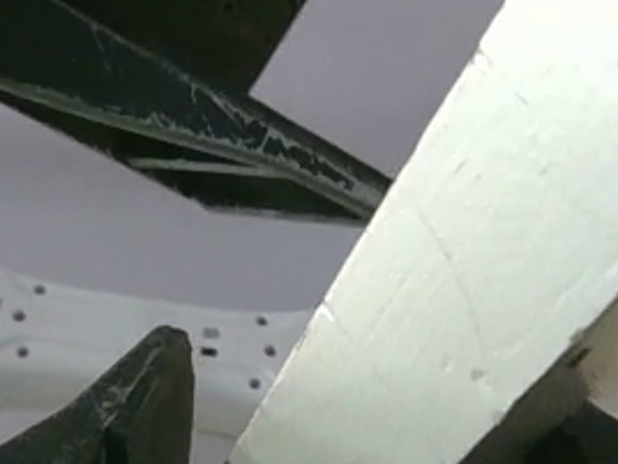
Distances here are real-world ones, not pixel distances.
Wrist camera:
Length of the straight line joining point (547,271) and point (582,310)?
0.005 metres
How far from point (282,107) is point (109,255)?
Options: 0.187 metres | 0.104 metres
0.187 metres
is point (547,271) nearer to camera compared to point (351,305)
Options: Yes | No
Yes
How much distance separates the camera from point (109,255)?
Options: 0.338 metres | 0.808 metres | 0.219 metres | 0.523 metres
0.808 metres
What's the distance to point (531,70) from the camera position?
Options: 0.089 metres | 0.155 metres | 0.051 metres
0.089 metres
How far from the camera would you say point (582,310) is?
Options: 0.024 metres | 0.045 metres | 0.086 metres
0.086 metres
what is distance of point (282,107) to the camera
Options: 1.142 metres | 1.732 metres | 0.753 metres | 0.496 metres
0.753 metres
How far does point (93,400) sit from point (351,305)?
Options: 0.094 metres | 0.054 metres | 0.031 metres | 0.166 metres
0.031 metres
